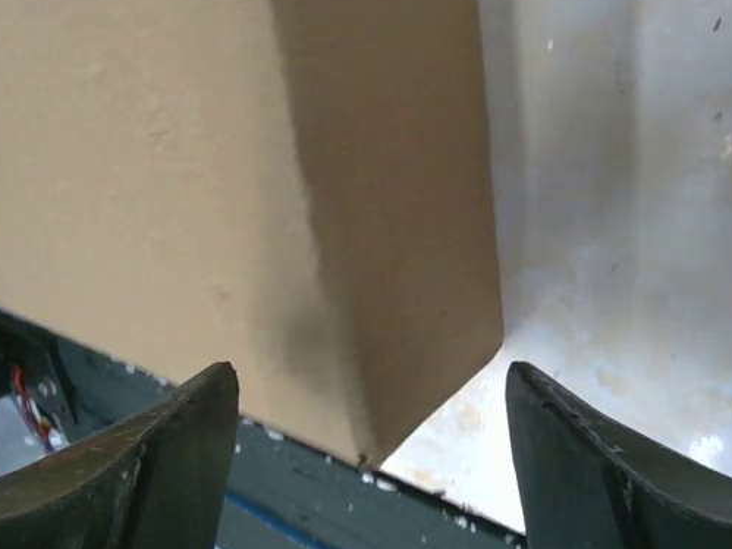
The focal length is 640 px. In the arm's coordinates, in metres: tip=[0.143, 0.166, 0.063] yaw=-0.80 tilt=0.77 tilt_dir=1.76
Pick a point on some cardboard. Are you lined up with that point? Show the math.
Cardboard: at (188, 100)
Going straight down, the gripper lands at: (372, 375)
Offset right in the picture ≈ -0.038 m
Offset up in the picture ≈ 0.060 m
Picture right, in the arm's axes = (cos(yaw), sin(yaw)) = (cos(-0.80), sin(-0.80)) = (0.697, -0.717)
Picture up, in the arm's axes = (-sin(yaw), cos(yaw)) = (0.717, 0.697)
Move = offset right × picture right + offset up × picture up = -0.038 × (0.697, -0.717) + 0.060 × (0.717, 0.697) = (0.017, 0.069) m
Goal = tip + move = (0.143, 0.166) + (0.017, 0.069) = (0.160, 0.235) m
Length of the move = √(0.017² + 0.069²) = 0.071 m
Lined up (within 0.02 m)? 0.071 ≥ 0.02, so no
